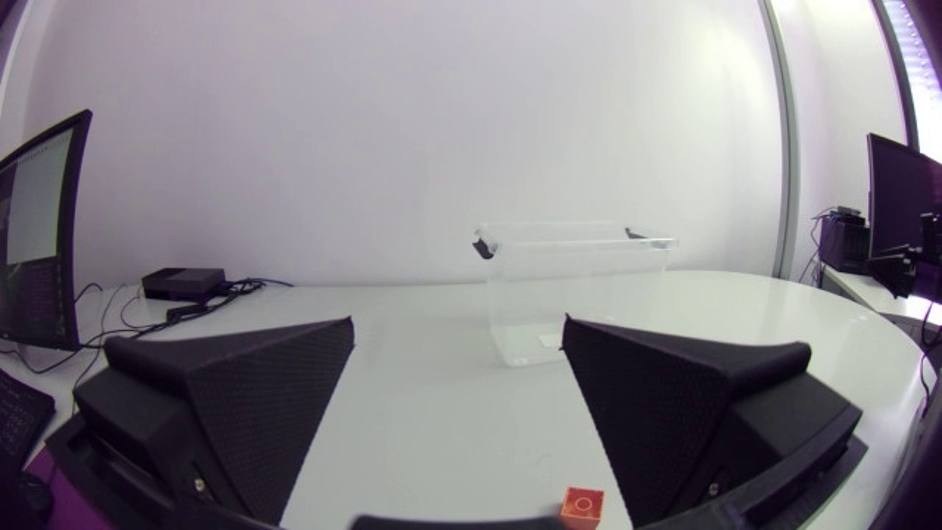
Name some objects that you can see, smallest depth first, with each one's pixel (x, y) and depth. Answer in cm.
1. orange cube: [582, 508], 17.7 cm
2. clear plastic container: [540, 273], 39.2 cm
3. black cable: [231, 290], 67.1 cm

